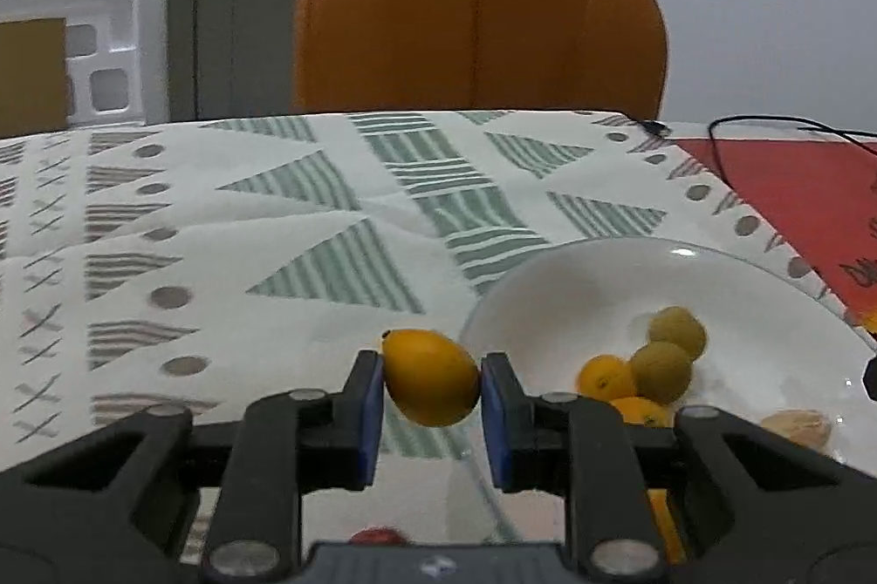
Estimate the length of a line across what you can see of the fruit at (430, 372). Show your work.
Actual size ≈ 2.2 cm
Endpoints: (427, 330), (435, 426)
Apparent size = √((435 - 427)² + (426 - 330)²) = 96 px
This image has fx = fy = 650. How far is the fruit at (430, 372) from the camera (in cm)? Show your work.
Depth = focal length × actual size / apparent size = 650 × 2.2 / 96 = 14.9 cm
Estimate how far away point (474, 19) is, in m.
0.738
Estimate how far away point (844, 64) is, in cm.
81.8
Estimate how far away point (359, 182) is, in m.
0.373
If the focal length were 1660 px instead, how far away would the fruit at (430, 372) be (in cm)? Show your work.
Depth = focal length × actual size / apparent size = 1660 × 2.2 / 96 = 38.0 cm
